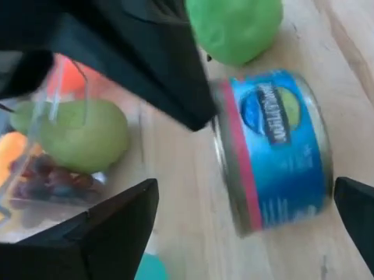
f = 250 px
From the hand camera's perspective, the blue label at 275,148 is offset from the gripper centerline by 0.7 inches up.
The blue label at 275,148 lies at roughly 4.0 inches from the camera.
